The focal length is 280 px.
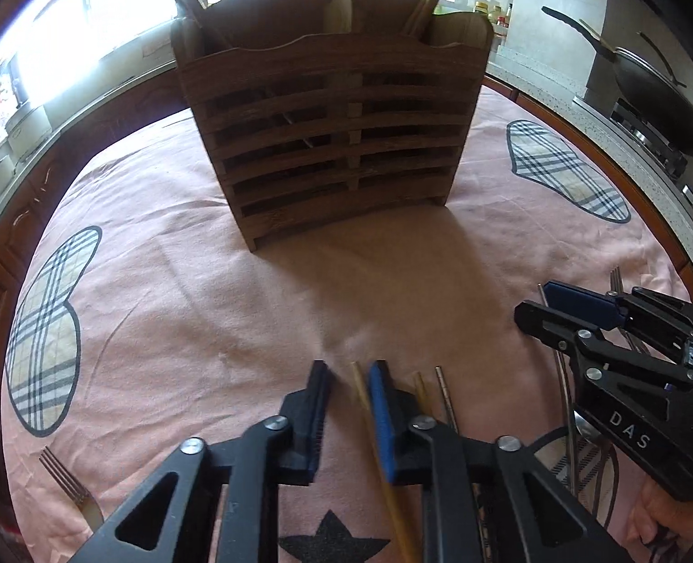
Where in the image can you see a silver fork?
[66,481]

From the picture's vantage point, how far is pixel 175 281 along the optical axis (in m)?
0.151

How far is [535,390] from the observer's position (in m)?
0.113

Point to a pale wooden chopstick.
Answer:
[382,470]

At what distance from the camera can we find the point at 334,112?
0.372ft

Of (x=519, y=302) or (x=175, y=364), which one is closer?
(x=175, y=364)

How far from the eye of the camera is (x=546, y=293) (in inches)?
5.68

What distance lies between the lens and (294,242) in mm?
166

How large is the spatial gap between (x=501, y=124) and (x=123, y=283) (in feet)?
1.452

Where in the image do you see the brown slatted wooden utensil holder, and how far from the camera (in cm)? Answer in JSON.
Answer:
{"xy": [332, 139], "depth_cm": 12.5}

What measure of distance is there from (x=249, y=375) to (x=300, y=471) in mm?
72

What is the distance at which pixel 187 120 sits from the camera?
1.012ft

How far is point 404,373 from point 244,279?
10.0 centimetres

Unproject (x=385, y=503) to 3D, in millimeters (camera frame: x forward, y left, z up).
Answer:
(89, -16, -93)

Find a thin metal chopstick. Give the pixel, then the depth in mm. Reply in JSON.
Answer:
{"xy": [445, 393], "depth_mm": 115}

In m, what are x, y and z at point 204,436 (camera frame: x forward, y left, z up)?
(0.103, 0.067, -0.070)

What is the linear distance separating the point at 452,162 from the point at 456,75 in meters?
0.062

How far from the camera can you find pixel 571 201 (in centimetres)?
20.5

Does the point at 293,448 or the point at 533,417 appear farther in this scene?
the point at 533,417

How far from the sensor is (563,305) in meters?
0.132

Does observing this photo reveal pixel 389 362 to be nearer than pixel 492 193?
Yes
